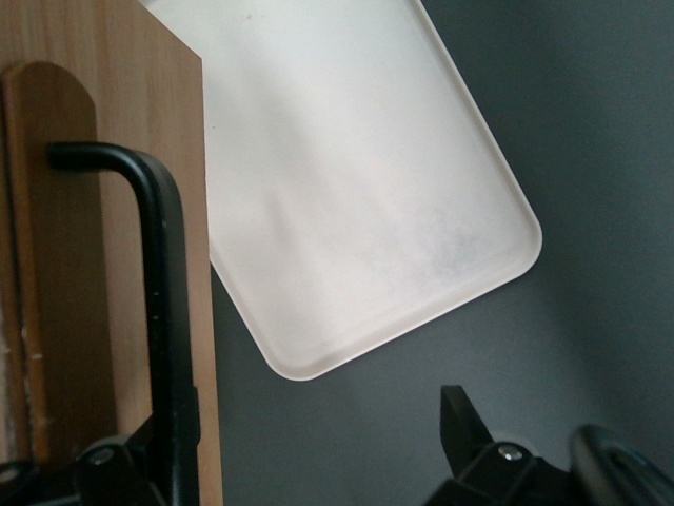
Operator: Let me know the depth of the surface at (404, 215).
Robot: Somewhere near 14.0 inches.
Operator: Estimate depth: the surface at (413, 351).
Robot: About 14.6 inches.
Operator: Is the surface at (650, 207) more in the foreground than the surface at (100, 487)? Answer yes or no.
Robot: no
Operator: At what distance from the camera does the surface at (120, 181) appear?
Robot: Estimated at 5.6 inches.
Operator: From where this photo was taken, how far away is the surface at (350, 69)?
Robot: I'd estimate 13.7 inches.
